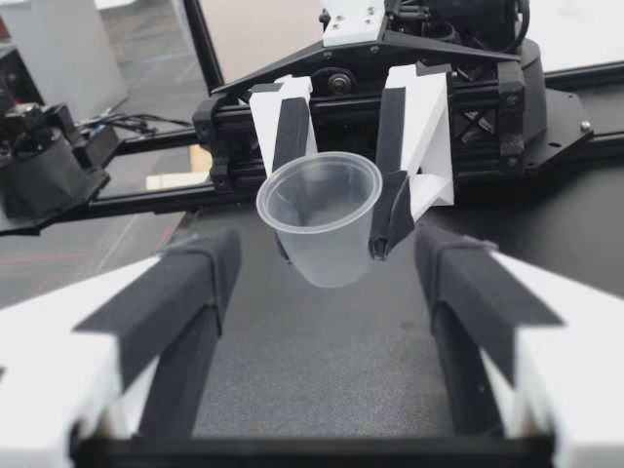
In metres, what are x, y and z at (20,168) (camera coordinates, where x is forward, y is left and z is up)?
(0.656, 0.305, 0.080)

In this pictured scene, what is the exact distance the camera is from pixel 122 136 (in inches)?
35.46

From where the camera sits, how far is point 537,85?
0.57m

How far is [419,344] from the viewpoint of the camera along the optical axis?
44.3cm

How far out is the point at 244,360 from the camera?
473 millimetres

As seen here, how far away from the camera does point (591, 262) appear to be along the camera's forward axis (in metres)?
0.48

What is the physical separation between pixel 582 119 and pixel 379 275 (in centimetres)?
26.2

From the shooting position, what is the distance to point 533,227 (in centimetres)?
53.2

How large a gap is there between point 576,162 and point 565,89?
0.17 m

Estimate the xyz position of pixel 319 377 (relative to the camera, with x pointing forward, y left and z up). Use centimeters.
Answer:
(43.9, -0.7, -9.5)

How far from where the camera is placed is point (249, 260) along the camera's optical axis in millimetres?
586

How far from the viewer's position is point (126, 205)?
711 mm

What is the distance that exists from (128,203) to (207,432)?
1.196 feet

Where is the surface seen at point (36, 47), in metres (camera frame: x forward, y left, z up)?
(2.266, 0.996, 0.718)

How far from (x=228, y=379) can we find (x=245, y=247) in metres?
0.18

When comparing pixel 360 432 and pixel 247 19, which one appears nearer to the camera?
pixel 360 432

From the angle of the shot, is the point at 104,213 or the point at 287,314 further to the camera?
the point at 104,213

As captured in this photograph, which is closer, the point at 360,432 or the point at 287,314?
the point at 360,432

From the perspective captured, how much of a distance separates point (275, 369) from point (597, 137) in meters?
0.38

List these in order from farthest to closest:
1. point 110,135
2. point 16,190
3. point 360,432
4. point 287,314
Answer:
point 110,135, point 16,190, point 287,314, point 360,432

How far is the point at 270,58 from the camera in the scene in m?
0.81

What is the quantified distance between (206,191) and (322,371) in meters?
0.31

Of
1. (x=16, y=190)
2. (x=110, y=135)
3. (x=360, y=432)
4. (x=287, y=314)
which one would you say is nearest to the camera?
(x=360, y=432)
